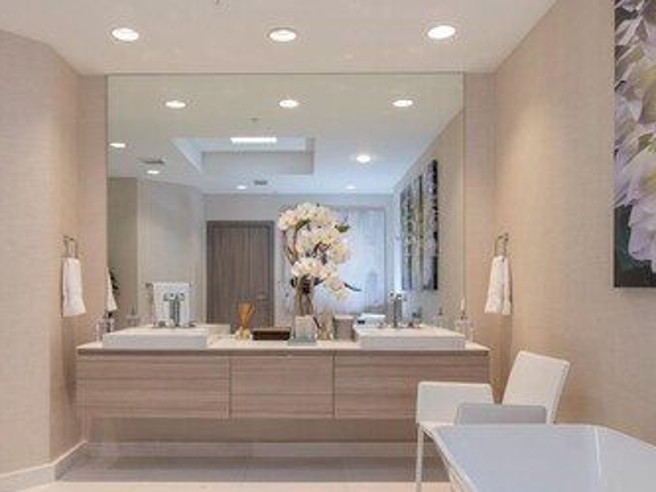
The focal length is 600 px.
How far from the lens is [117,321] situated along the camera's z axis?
375 centimetres

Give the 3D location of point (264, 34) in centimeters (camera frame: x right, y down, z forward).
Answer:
(-34, -110, 322)

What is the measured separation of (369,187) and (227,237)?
3.18ft

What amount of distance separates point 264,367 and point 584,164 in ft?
6.12

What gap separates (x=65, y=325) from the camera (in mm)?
3500

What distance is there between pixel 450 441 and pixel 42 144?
2711mm

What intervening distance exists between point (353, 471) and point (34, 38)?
305cm

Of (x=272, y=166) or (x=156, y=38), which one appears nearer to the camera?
(x=156, y=38)

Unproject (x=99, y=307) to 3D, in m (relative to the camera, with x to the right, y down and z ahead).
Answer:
(-1.48, 0.40, 3.76)

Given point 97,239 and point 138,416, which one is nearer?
point 138,416

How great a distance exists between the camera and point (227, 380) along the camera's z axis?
325 centimetres

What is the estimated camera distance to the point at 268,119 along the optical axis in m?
3.86

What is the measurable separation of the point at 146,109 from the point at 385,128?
5.01 ft

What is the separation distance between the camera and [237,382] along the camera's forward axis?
10.7 feet

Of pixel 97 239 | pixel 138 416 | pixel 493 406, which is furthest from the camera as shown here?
pixel 97 239

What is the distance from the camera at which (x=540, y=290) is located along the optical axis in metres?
3.07

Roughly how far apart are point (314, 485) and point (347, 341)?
872 millimetres

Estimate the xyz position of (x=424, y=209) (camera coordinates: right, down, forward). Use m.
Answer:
(0.61, -0.22, 3.94)

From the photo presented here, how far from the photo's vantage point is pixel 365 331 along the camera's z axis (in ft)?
11.4

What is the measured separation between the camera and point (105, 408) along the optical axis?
320 cm

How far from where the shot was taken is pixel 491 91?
3.87 m

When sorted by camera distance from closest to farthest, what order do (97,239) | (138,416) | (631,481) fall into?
(631,481), (138,416), (97,239)

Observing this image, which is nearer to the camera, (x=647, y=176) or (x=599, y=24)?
(x=647, y=176)
